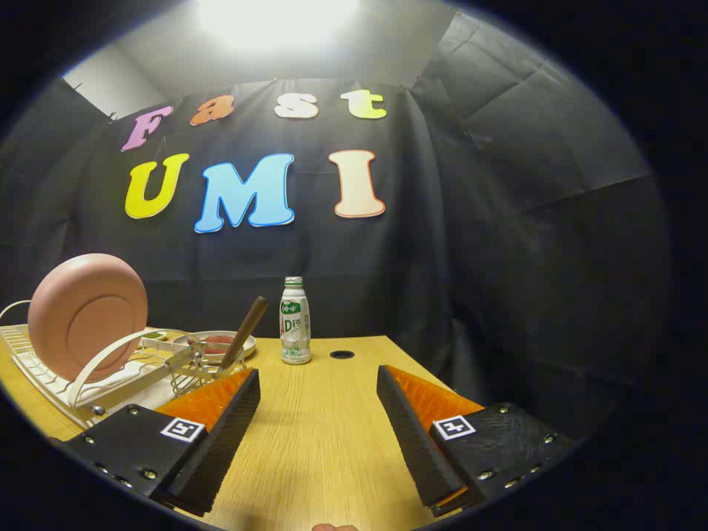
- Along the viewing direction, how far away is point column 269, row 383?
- 32.1 centimeters
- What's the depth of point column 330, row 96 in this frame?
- 82.8 centimeters
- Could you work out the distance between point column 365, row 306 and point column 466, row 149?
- 67.4 centimeters
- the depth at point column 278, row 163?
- 73.8 centimeters
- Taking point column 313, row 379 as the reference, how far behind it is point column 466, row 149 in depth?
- 30.9 centimeters
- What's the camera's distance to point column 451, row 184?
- 71.2 centimeters
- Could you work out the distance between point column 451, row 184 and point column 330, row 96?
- 70.3 centimeters
